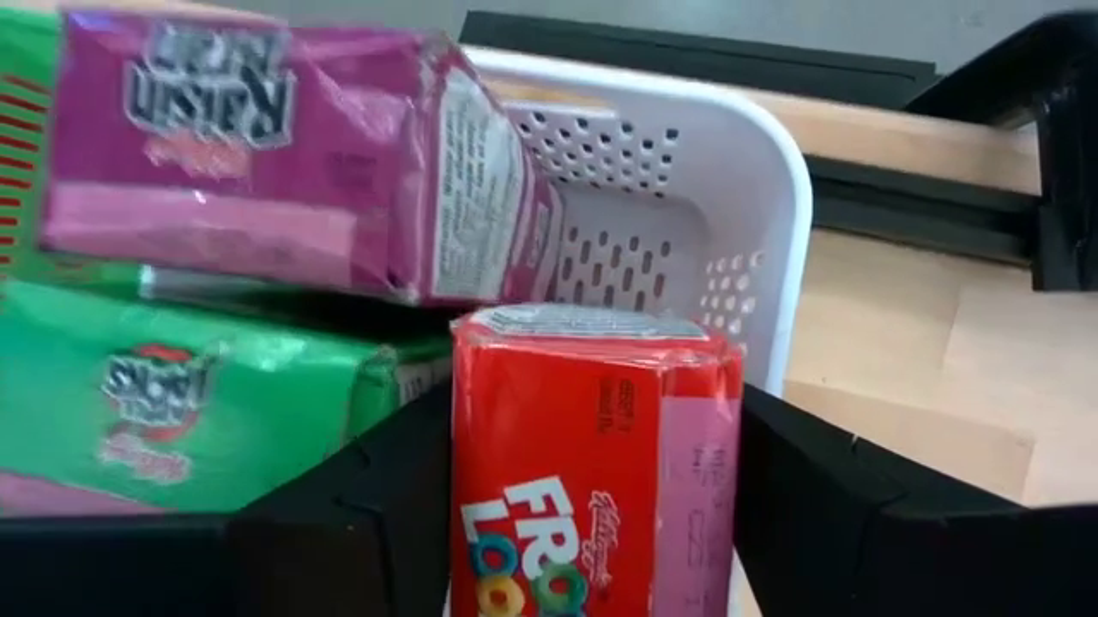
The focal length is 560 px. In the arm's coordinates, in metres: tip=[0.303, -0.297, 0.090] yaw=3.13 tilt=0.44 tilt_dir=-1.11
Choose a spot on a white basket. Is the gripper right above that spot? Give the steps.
White basket: pixel (719, 189)
Going straight down, the gripper lands at: (600, 402)
Error right in the picture ≈ 0.028 m
Error up in the picture ≈ 0.055 m
Picture right, in the arm's axes = (cos(yaw), sin(yaw)) = (cos(3.13), sin(3.13)) = (-1.000, 0.012)
Picture up, in the arm's axes = (-sin(yaw), cos(yaw)) = (-0.012, -1.000)
Move = error right * picture right + error up * picture up = 0.028 * (-1.000, 0.012) + 0.055 * (-0.012, -1.000) = (-0.029, -0.055) m
Goal = tip + move = (0.303, -0.297) + (-0.029, -0.055) = (0.274, -0.352) m
Distance to move = sqrt((-0.029)^2 + (-0.055)^2) = 0.062 m
Lined up (within 0.02 m)? 0.062 >= 0.02, so no
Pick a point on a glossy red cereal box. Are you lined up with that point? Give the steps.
Glossy red cereal box: pixel (592, 455)
Going straight down, the gripper lands at: (600, 402)
Error right in the picture ≈ 0.003 m
Error up in the picture ≈ -0.002 m
Picture right, in the arm's axes = (cos(yaw), sin(yaw)) = (cos(3.13), sin(3.13)) = (-1.000, 0.012)
Picture up, in the arm's axes = (-sin(yaw), cos(yaw)) = (-0.012, -1.000)
Move = error right * picture right + error up * picture up = 0.003 * (-1.000, 0.012) + (-0.002) * (-0.012, -1.000) = (-0.003, 0.002) m
Goal = tip + move = (0.303, -0.297) + (-0.003, 0.002) = (0.300, -0.295) m
Distance to move = sqrt((-0.003)^2 + 0.002^2) = 0.004 m
Lined up (within 0.02 m)? 0.004 < 0.02, so yes
